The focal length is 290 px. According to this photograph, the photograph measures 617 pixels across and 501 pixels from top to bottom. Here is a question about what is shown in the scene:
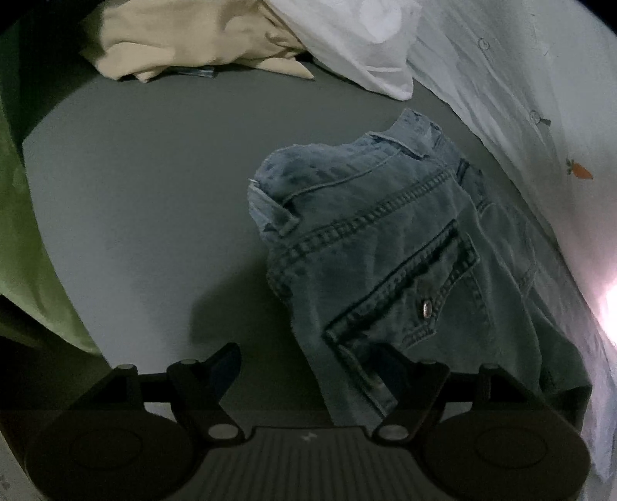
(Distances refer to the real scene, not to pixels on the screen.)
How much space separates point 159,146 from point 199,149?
0.121 feet

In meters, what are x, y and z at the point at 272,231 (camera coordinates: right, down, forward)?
(-0.025, -0.029, 0.163)

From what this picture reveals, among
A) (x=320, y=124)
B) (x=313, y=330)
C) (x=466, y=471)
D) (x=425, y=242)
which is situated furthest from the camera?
(x=320, y=124)

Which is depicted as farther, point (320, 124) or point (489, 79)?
point (489, 79)

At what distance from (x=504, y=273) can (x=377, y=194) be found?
15.8cm

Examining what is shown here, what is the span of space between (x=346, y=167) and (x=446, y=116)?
42.9 centimetres

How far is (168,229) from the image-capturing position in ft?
0.581

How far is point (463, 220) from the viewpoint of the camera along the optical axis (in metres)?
0.226

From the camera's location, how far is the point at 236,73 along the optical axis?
0.271m

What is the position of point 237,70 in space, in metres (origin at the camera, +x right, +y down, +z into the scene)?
(-0.098, -0.264, 0.275)

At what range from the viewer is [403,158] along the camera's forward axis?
0.743ft

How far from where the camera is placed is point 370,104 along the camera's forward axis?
1.126 feet

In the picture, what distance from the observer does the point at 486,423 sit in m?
0.057

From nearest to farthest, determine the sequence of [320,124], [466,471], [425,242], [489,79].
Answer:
1. [466,471]
2. [425,242]
3. [320,124]
4. [489,79]

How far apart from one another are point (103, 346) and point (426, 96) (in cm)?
63.3

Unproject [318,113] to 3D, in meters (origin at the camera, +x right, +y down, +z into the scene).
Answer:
(0.003, -0.194, 0.288)

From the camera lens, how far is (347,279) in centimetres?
16.0

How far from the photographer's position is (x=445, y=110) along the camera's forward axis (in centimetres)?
46.7

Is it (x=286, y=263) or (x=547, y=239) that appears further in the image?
(x=547, y=239)

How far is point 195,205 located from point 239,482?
0.190 meters

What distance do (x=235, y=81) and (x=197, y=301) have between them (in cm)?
26.5

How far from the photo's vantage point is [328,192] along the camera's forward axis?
171 mm

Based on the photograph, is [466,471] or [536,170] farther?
[536,170]
